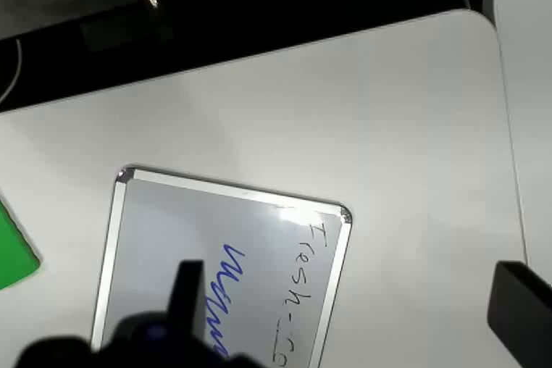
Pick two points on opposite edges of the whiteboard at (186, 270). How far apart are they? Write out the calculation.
Actual span ≈ 28.4 cm
Edge pixels: (104, 253), (333, 301)
Span in the image = √((333 − 104)² + (301 − 253)²) = 234 px
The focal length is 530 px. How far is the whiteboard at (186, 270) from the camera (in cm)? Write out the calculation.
Depth = focal length × actual span / span in the image = 530 × 28.4 / 234 = 64.3 cm
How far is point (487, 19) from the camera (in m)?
0.632
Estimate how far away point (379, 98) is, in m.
0.619
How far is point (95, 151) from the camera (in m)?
0.600
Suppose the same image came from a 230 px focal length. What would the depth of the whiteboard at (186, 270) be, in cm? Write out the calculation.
Depth = focal length × actual span / span in the image = 230 × 28.4 / 234 = 27.9 cm
